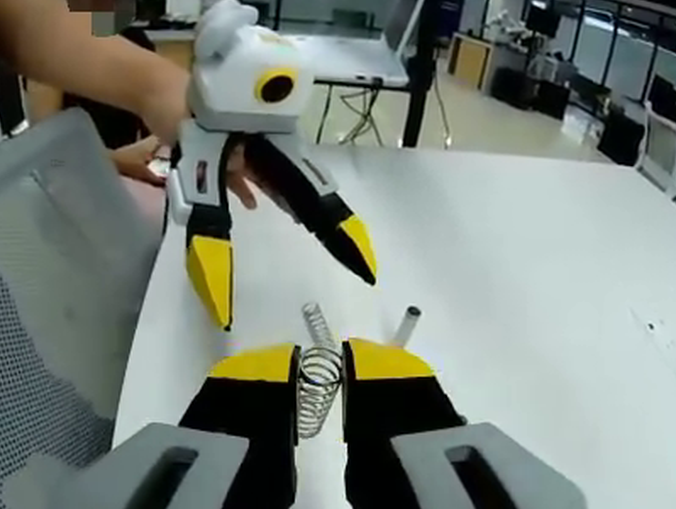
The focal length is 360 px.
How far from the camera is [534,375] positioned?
0.961 ft

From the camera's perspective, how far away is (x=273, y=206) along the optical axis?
0.449 meters

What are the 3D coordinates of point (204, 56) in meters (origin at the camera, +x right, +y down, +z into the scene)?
(-0.084, -0.121, 0.188)

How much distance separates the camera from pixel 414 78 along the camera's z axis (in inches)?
25.17

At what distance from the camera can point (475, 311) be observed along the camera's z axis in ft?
1.158

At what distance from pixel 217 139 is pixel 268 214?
0.736 ft

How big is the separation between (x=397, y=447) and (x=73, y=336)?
271 millimetres

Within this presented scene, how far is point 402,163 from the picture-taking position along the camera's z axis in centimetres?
59.9

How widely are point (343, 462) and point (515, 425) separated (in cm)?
14.6

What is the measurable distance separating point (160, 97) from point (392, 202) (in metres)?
0.343

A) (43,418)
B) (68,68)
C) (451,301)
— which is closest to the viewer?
(43,418)

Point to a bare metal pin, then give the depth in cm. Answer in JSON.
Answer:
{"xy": [410, 326], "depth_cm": 27.1}

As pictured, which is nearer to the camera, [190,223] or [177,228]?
[190,223]

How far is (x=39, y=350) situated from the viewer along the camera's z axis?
0.187 m

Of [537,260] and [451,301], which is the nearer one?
[451,301]

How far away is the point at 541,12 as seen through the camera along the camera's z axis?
3606 millimetres

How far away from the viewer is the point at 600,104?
397.2 cm

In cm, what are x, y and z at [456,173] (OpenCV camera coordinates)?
(21.2, -13.6, 60.1)
